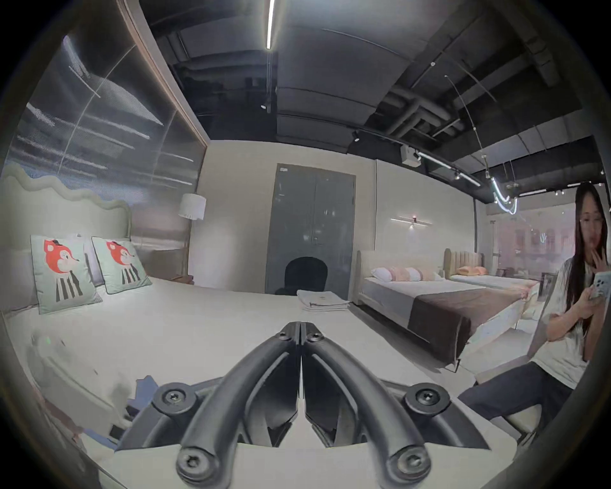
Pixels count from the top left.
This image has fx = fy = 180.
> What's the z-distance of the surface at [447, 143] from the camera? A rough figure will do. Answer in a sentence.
I'd estimate 2.9 metres.
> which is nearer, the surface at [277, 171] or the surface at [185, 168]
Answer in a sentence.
The surface at [185, 168] is closer.
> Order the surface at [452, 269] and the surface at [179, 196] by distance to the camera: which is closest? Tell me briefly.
The surface at [179, 196], it seems.
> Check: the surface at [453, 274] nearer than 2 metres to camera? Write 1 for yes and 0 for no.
0
